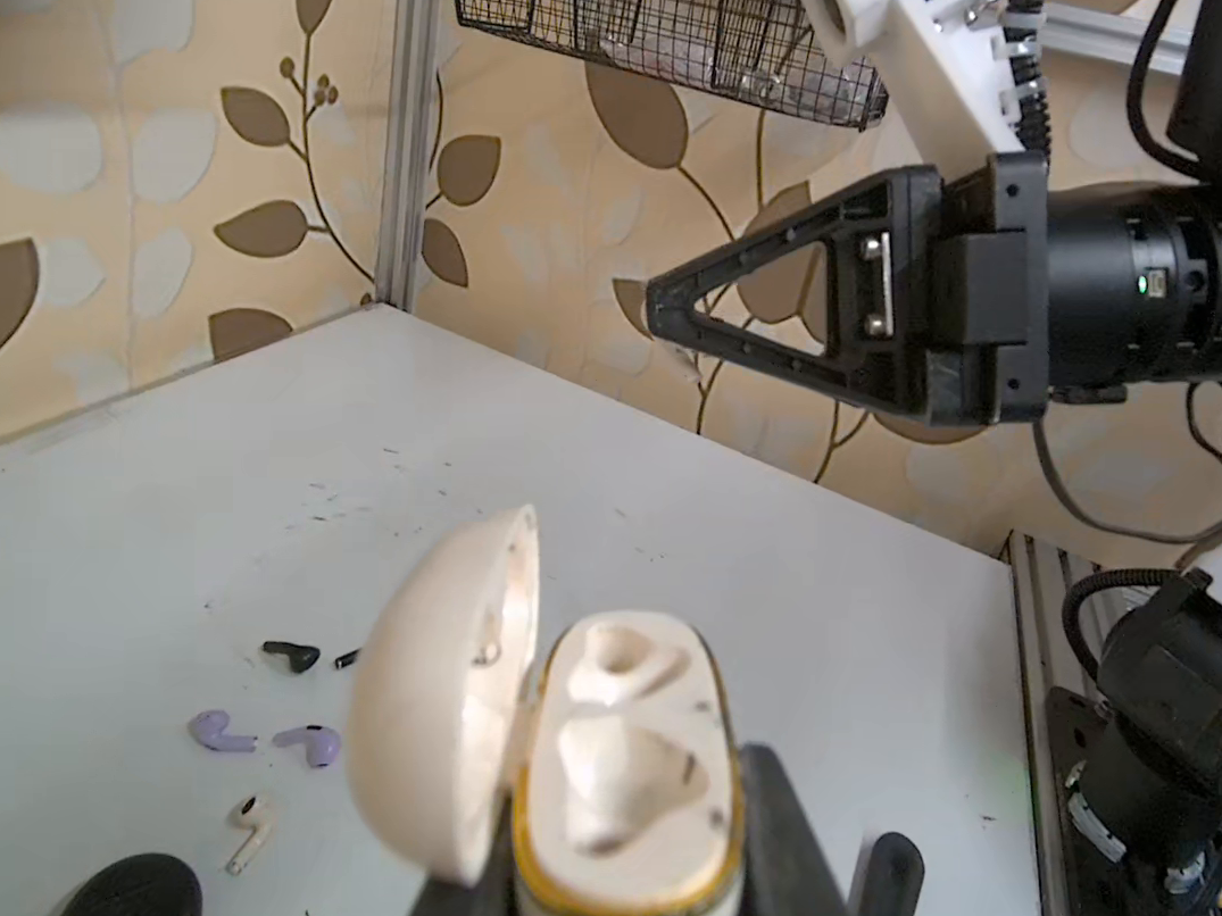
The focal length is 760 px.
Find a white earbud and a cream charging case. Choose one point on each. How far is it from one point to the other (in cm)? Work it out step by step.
White earbud: at (250, 815), depth ≈ 35.0 cm
Cream charging case: at (606, 752), depth ≈ 7.4 cm
Difference in the image plane ≈ 23.6 cm
Depth difference = 35.0 − 7.4 = 27.6 cm
Straight-line distance = √(difference in the image plane² + depth difference²) = √(23.6² + 27.6²) = 36.3 cm
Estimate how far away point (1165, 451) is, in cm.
66.9
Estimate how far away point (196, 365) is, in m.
0.71
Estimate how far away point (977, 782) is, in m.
0.46
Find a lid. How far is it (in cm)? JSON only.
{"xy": [432, 787], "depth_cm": 6.2}
